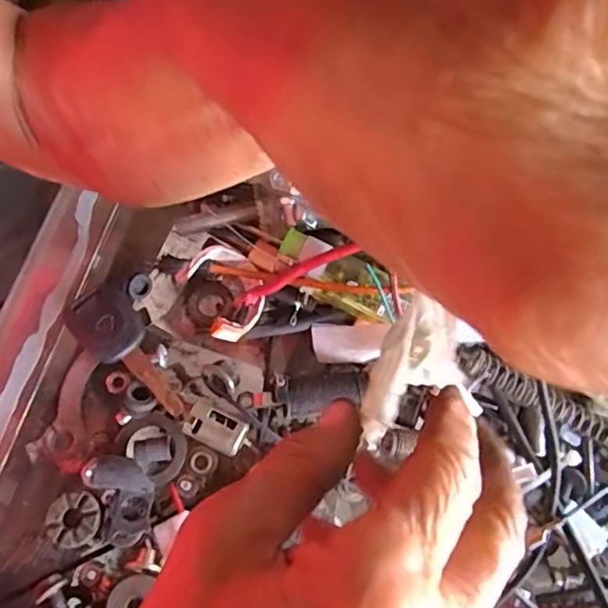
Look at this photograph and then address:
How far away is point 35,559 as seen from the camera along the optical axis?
0.804ft

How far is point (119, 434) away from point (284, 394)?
0.077 metres

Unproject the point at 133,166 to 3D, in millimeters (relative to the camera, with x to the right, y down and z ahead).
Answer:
(-60, -48, 204)

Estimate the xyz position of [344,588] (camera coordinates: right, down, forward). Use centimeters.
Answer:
(0.8, 6.0, 12.2)

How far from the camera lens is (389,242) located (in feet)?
0.222

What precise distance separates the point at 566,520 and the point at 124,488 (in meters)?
0.191

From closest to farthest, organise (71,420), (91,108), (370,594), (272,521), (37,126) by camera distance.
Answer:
(370,594) < (272,521) < (91,108) < (37,126) < (71,420)

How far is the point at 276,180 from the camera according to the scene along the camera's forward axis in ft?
0.914

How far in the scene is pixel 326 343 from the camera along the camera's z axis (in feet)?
0.895

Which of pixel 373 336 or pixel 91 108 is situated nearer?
pixel 91 108

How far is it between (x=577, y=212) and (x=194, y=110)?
0.113 metres

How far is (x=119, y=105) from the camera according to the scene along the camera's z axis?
0.584 feet

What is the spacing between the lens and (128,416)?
26.2 cm

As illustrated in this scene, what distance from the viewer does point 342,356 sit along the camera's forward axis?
271mm

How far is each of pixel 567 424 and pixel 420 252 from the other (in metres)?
0.247

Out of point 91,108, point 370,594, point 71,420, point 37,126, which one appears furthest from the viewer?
point 71,420

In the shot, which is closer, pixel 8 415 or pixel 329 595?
pixel 329 595

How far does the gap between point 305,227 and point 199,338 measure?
0.074 m

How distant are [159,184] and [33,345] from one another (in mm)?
122

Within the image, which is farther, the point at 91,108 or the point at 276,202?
the point at 276,202

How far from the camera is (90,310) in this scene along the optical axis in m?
0.269

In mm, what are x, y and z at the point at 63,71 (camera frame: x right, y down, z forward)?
(-82, -79, 198)

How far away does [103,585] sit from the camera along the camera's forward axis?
0.779 feet
